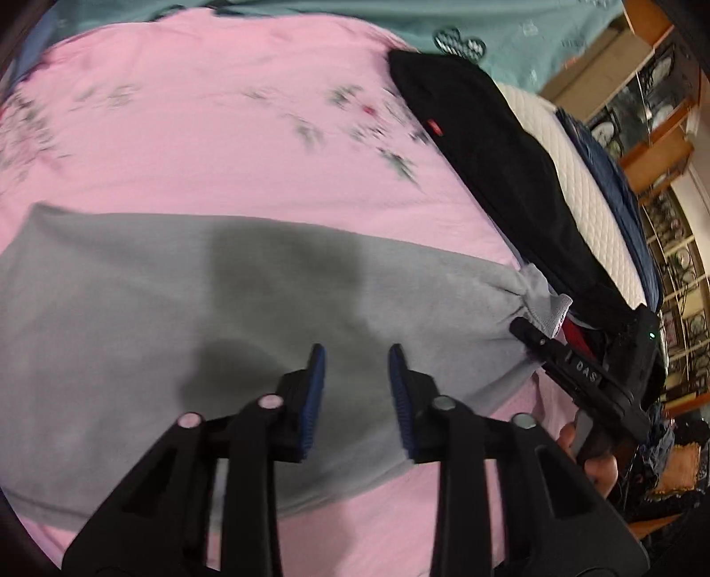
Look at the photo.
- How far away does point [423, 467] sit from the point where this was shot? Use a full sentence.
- From where the picture was taken, point [423, 467] is about 16.5 cm away.
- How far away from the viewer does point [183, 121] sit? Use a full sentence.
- From the viewpoint of this photo, point [183, 121] is 18.9 cm away.
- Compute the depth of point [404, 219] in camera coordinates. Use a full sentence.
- In camera coordinates, point [404, 219] has a depth of 25.5 cm.
